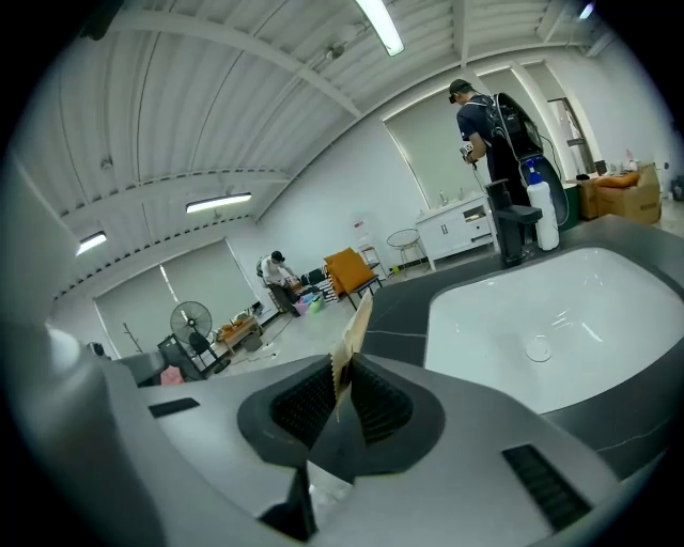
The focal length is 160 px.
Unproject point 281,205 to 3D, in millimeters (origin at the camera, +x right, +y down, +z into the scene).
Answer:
(-1647, -1808, 3813)

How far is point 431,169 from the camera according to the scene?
2.10 m

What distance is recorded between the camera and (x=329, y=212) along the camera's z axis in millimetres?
3257

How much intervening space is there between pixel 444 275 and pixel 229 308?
179.21 inches

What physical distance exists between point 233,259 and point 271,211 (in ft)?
5.54

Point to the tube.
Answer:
(351, 340)

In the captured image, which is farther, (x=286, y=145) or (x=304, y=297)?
(x=304, y=297)

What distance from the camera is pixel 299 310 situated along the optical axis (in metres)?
3.30

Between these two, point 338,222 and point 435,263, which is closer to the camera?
point 435,263

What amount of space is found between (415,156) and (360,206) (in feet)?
4.26

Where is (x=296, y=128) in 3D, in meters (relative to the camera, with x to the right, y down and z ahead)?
(-0.792, -2.389, 2.018)

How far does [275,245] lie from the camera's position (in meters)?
4.45

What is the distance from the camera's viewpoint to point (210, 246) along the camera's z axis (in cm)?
340.7

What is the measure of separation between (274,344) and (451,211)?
345.6 centimetres

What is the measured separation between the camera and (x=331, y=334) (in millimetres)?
2084

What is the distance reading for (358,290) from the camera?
1824 mm

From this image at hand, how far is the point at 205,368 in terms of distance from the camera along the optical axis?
98.36 inches

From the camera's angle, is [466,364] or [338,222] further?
[338,222]
